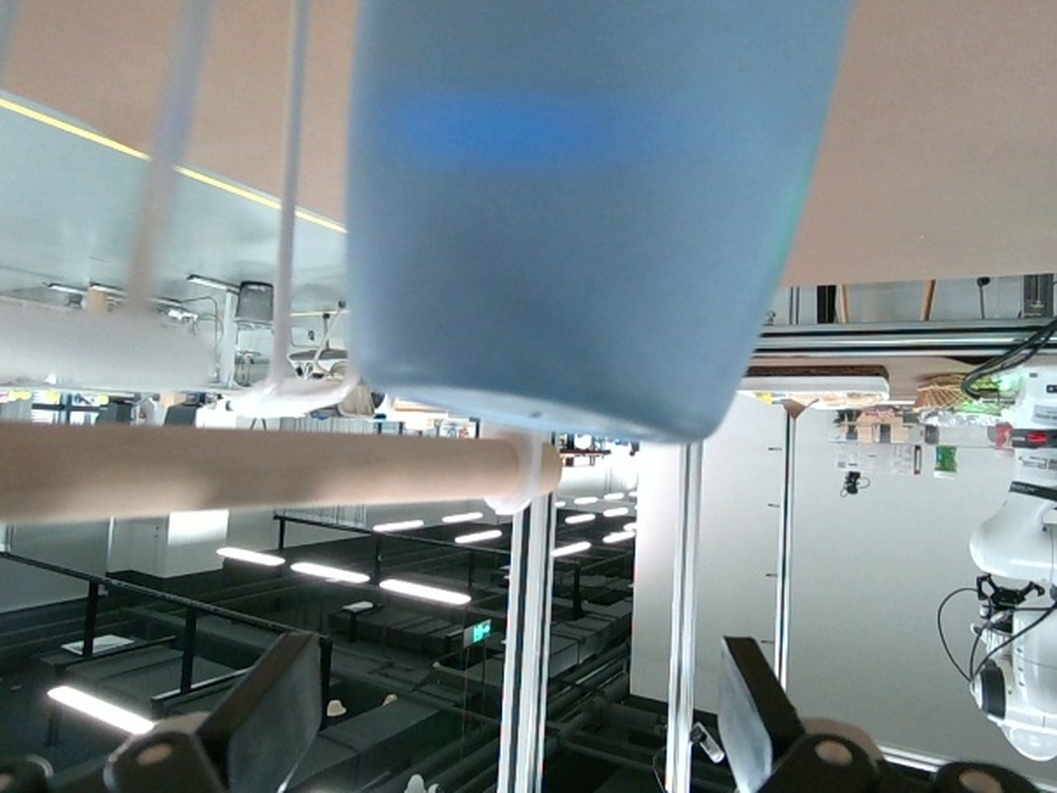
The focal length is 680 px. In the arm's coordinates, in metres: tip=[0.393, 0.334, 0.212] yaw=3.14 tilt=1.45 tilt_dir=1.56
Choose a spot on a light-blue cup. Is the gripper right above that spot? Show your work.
Light-blue cup: pixel (587, 191)
Spot straight below the gripper: (531, 433)
Gap right in the image ≈ 0.010 m
Gap up in the image ≈ 0.071 m
Image right, in the arm's axes = (cos(yaw), sin(yaw)) = (cos(3.14), sin(3.14)) = (-1.000, 0.002)
Image up, in the arm's axes = (-sin(yaw), cos(yaw)) = (-0.002, -1.000)
Move = gap right * image right + gap up * image up = 0.010 * (-1.000, 0.002) + 0.071 * (-0.002, -1.000) = (-0.010, -0.071) m
Target = tip + move = (0.393, 0.334) + (-0.010, -0.071) = (0.383, 0.263) m
Distance to move = sqrt((-0.010)^2 + (-0.071)^2) = 0.072 m
Lined up (within 0.02 m)? 0.072 >= 0.02, so no
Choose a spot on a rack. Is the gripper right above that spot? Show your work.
Rack: pixel (263, 463)
Spot straight below the gripper: (531, 433)
Gap right in the image ≈ -0.045 m
Gap up in the image ≈ 0.045 m, after correcting for the viewing angle (in raw pixels, the point is below the landing spot)
Image right, in the arm's axes = (cos(yaw), sin(yaw)) = (cos(3.14), sin(3.14)) = (-1.000, 0.002)
Image up, in the arm's axes = (-sin(yaw), cos(yaw)) = (-0.002, -1.000)
Move = gap right * image right + gap up * image up = -0.045 * (-1.000, 0.002) + 0.045 * (-0.002, -1.000) = (0.045, -0.045) m
Target = tip + move = (0.393, 0.334) + (0.045, -0.045) = (0.438, 0.289) m
Distance to move = sqrt(0.045^2 + (-0.045)^2) = 0.064 m
Lined up (within 0.02 m)? 0.064 >= 0.02, so no
